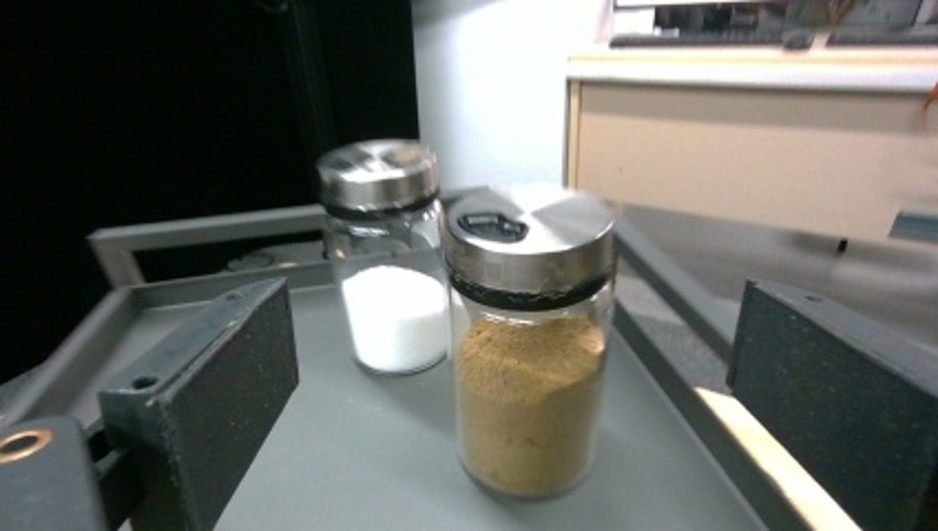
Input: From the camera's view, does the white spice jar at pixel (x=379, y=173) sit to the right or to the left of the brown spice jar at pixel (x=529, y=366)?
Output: left
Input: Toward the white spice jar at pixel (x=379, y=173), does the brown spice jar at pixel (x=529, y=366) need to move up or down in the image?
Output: up
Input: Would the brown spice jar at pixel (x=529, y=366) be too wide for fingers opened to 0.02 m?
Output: yes
